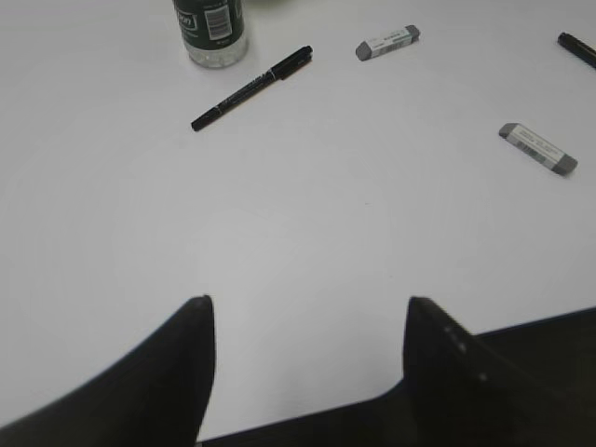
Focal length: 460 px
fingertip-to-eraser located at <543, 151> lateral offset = 20 cm to the right
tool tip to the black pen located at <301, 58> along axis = 36 cm
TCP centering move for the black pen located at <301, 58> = 0 cm to the left, 5 cm up
